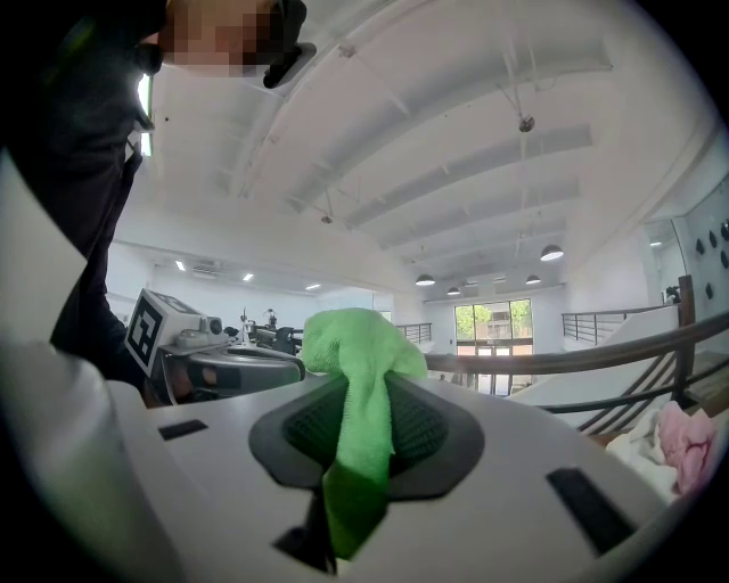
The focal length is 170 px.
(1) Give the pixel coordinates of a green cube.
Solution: no green cube in view
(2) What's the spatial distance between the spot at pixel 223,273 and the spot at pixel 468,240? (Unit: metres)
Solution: 7.03
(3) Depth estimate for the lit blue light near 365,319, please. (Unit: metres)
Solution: not in view
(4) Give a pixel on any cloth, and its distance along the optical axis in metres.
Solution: 360,382, 0.10 m
